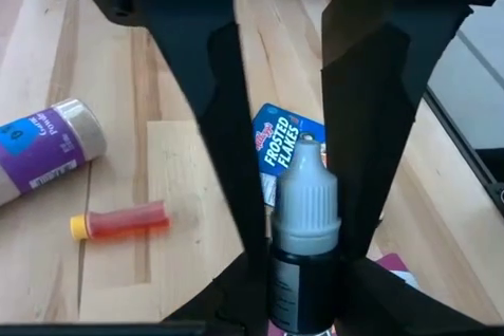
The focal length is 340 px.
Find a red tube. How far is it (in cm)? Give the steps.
Location: (122, 222)
Edges: (117, 210), (122, 237)
Size in pixels = √((122 − 117)² + (237 − 210)²) = 27 px
Actual size ≈ 2.1 cm
Distance = focal length × actual size ÷ size in pixels = 340 × 2.1 ÷ 27 = 26.4 cm
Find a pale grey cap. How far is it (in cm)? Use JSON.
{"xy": [305, 205], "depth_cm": 7.8}
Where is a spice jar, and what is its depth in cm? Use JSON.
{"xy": [11, 153], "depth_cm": 22.2}
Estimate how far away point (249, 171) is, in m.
0.07
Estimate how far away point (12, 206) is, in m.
0.25
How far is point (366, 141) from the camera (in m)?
0.08
